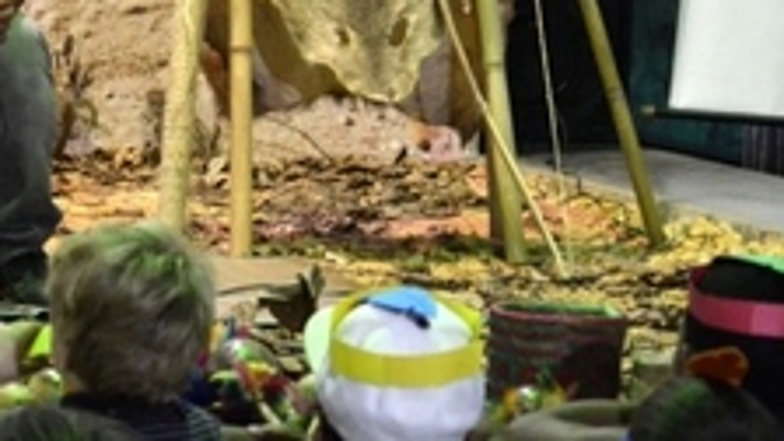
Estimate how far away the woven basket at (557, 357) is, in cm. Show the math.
Edge pixels: (488, 345), (623, 355)
Real size ≈ 19.2 cm
Apparent size = √((623 − 488)² + (355 − 345)²) = 135 px
Focal length ≈ 2740 px
Distance = focal length × real size / apparent size = 2740 × 19.2 / 135 = 389.7 cm
